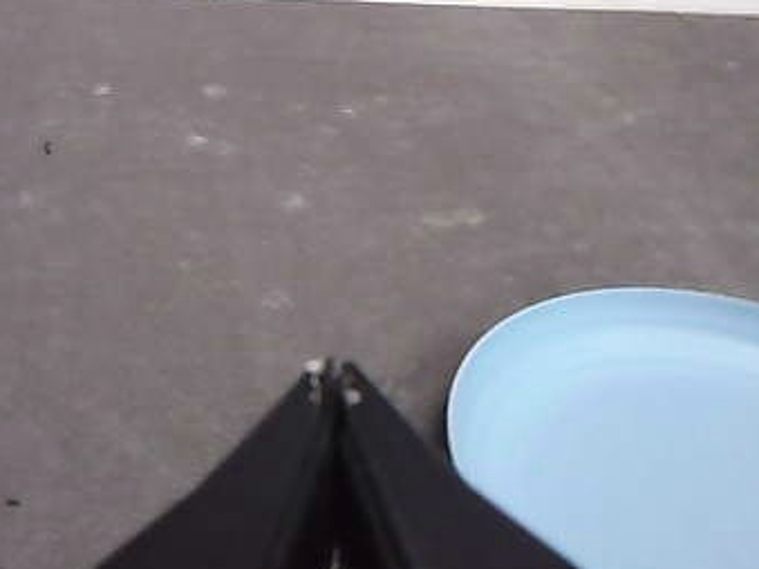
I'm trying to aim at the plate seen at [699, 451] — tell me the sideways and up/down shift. Jog 125 mm right and 133 mm down.
